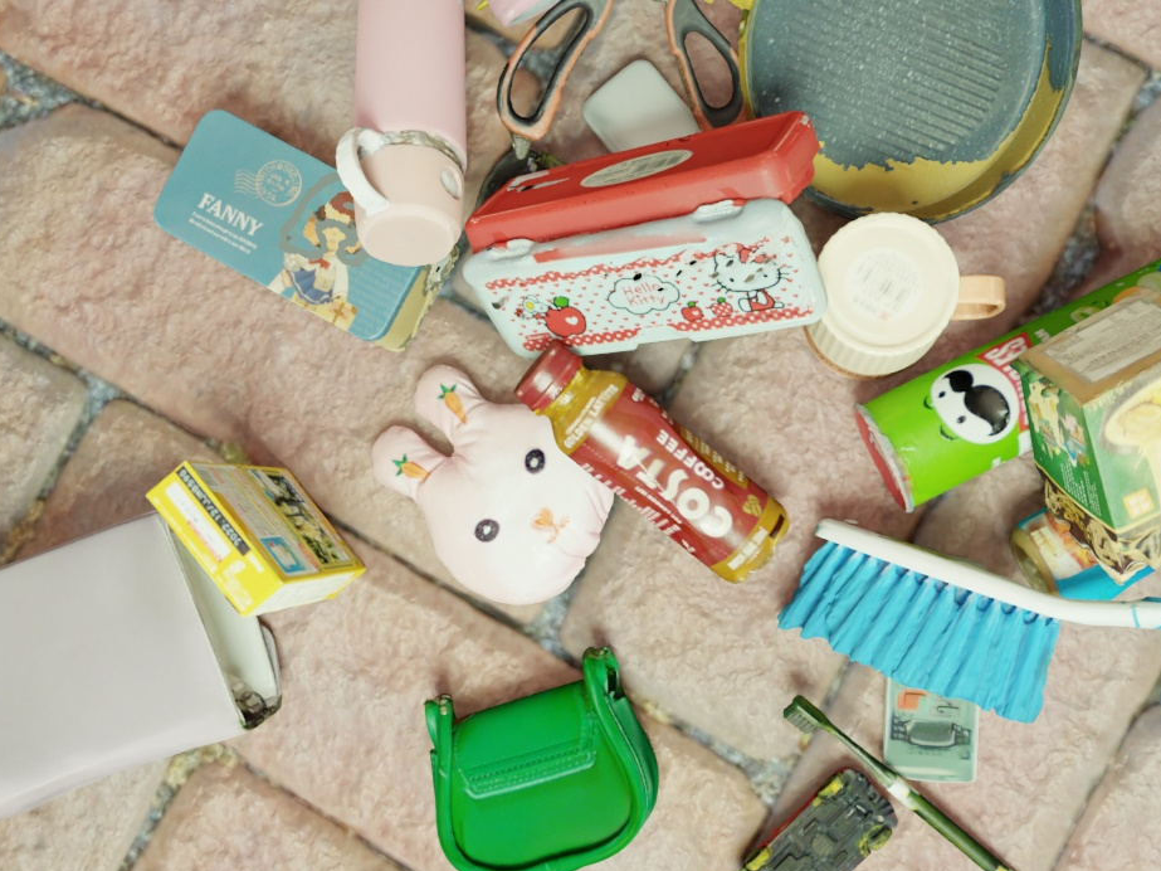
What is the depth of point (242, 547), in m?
0.66
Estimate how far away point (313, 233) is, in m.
0.69
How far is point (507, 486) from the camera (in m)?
0.69
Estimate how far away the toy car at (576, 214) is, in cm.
71.3
